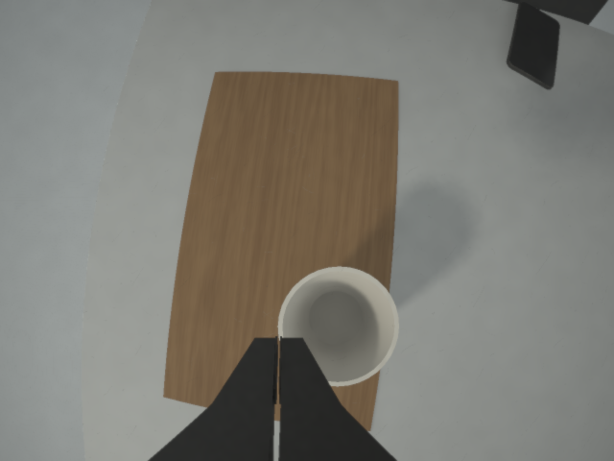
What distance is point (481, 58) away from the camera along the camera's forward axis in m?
0.37

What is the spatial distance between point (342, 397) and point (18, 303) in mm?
1639

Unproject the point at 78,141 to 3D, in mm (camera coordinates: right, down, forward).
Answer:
(-1026, -402, 1359)

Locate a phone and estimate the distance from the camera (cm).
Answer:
[534, 45], 36.3 cm

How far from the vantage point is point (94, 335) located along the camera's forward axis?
339 millimetres

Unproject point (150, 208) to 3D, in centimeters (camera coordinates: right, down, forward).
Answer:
(-16.8, -2.3, 36.0)

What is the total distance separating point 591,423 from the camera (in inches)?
11.23

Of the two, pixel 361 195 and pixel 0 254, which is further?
pixel 0 254

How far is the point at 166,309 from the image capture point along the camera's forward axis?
34.0 cm

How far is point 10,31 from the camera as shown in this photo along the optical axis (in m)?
1.60

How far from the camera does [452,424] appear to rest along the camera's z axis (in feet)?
0.99

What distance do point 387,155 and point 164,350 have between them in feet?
0.99

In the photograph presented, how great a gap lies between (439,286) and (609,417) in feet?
0.97

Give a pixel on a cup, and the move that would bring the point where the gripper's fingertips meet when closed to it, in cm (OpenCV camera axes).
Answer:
(342, 323), offset (4.2, 4.7, 20.6)

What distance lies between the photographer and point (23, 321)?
1226 millimetres

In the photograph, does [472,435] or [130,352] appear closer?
[472,435]

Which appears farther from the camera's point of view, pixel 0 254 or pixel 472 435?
pixel 0 254

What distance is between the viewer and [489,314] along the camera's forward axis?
0.32 m

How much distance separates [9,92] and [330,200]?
2217 mm
